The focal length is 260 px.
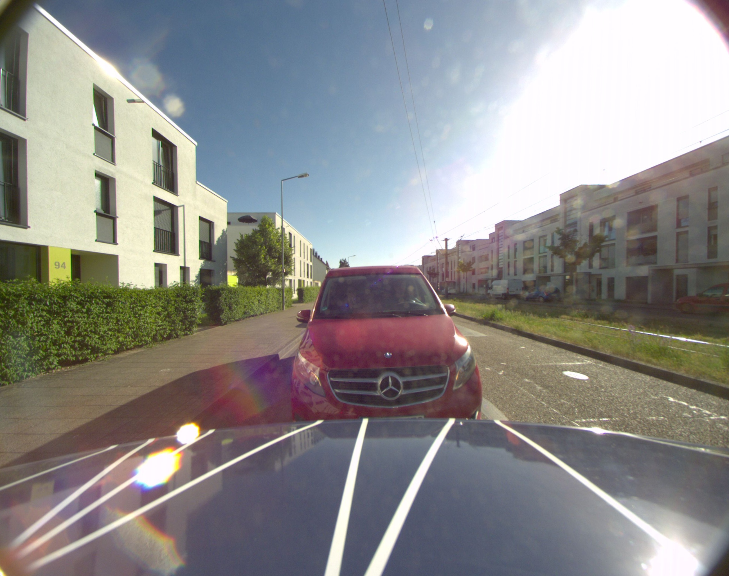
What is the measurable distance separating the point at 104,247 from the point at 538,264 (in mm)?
43871

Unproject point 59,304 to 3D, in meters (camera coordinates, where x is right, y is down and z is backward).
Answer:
(-5.19, 0.23, -4.34)

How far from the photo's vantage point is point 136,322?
231 inches

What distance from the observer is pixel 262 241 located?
1636cm

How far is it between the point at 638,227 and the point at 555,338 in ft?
89.1

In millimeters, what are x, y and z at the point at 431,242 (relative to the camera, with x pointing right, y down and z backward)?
(7826, -5752, -30343)

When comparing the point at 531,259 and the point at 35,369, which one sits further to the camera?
the point at 531,259

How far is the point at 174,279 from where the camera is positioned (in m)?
12.0

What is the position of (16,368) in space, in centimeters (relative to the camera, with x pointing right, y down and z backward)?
(-532, 117, -389)

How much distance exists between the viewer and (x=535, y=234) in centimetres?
3728

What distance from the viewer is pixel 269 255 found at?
1703 centimetres

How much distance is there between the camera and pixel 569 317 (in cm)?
1256

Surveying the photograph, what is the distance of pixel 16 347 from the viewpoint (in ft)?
12.8

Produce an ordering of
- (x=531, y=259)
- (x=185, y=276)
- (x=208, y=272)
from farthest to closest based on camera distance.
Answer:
(x=531, y=259), (x=208, y=272), (x=185, y=276)

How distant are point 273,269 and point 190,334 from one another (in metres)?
9.04

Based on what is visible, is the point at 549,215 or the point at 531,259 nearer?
the point at 549,215

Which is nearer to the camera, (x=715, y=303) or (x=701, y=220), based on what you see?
(x=715, y=303)

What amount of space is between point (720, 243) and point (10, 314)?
1330 inches

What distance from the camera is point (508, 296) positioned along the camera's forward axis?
102 feet

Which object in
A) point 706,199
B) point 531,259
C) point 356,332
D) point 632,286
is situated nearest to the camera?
point 356,332

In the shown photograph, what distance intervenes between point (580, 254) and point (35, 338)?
97.0 ft

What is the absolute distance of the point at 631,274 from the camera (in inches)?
950

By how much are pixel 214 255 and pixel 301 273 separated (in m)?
21.9
